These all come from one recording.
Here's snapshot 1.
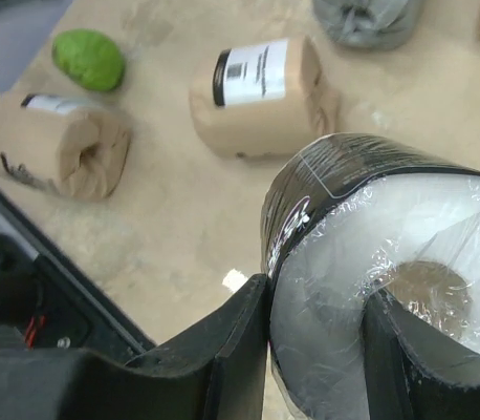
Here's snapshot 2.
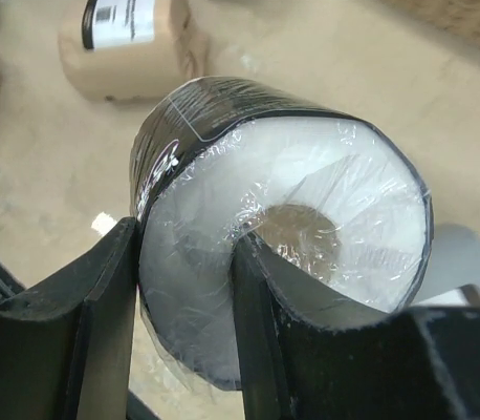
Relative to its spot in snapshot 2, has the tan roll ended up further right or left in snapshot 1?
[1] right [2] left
1
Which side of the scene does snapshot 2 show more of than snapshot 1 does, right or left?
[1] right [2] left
1
